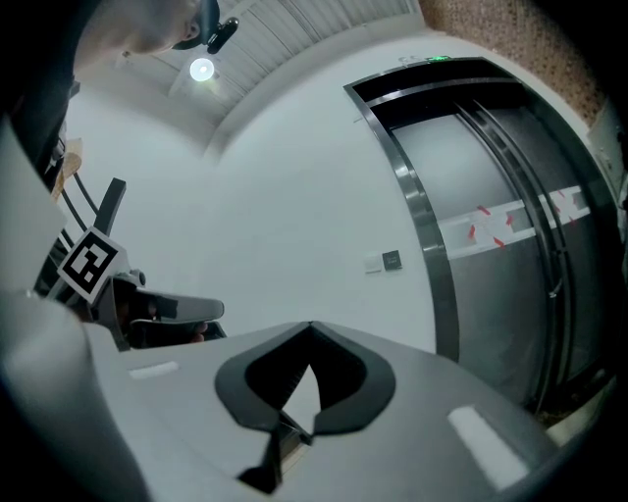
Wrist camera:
Measured from the camera, the point at (x=325, y=254) sits behind the point at (x=378, y=326) by 0.8 ft.
From the viewpoint of this photo, the point at (x=271, y=125) is 6.0 ft away.
The depth of the point at (x=220, y=148) is 9.7 ft.
Comparing the point at (x=323, y=254) and the point at (x=287, y=128), the more distant object is the point at (x=287, y=128).
